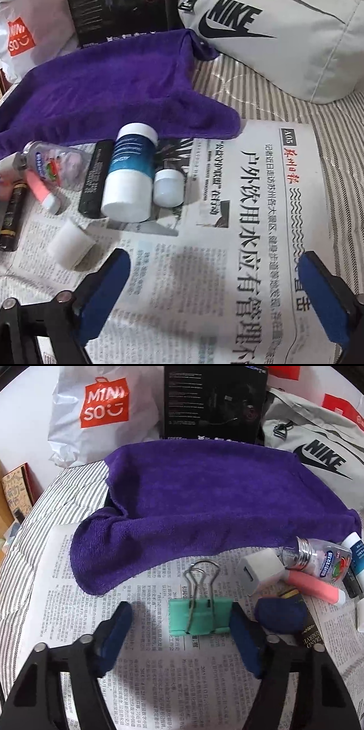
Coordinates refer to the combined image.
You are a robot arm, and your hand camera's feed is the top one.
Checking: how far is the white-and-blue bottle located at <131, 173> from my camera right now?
Around 14.5 centimeters
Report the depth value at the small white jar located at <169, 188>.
Around 15.7 centimeters
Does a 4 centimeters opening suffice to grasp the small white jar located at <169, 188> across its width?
Yes
